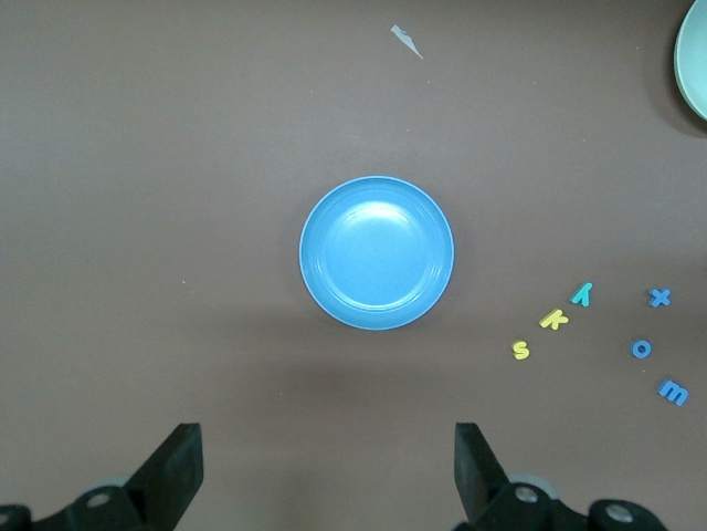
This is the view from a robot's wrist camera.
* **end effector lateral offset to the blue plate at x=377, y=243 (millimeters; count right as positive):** 36
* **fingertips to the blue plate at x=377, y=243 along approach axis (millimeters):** 407
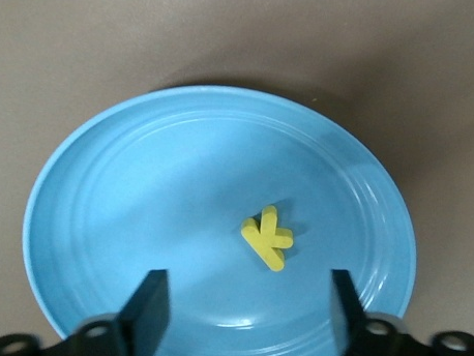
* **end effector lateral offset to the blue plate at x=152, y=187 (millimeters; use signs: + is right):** -53
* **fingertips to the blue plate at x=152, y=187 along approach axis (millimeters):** 47
